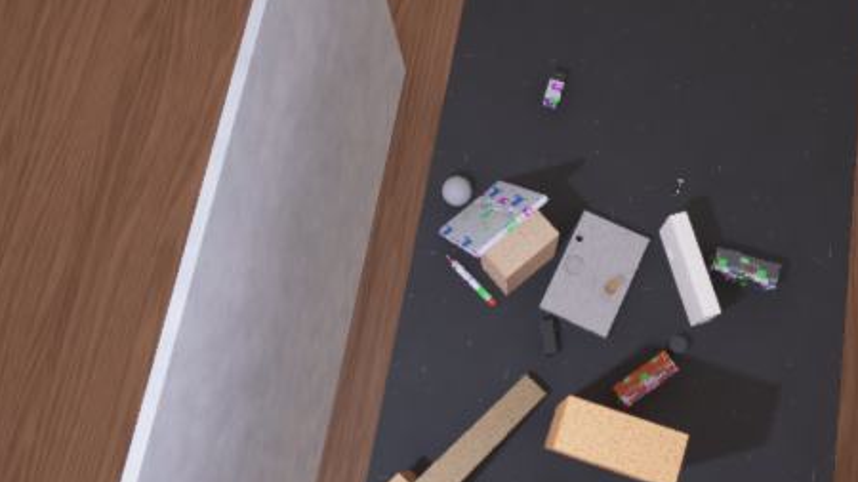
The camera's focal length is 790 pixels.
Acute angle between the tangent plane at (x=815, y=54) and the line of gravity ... 90°
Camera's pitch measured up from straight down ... 16°
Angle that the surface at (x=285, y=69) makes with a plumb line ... 0°
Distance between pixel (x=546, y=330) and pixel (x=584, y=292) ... 8.4 centimeters
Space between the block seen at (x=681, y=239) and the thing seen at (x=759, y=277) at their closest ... 2.4 centimeters
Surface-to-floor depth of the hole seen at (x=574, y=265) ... 1.0 centimeters
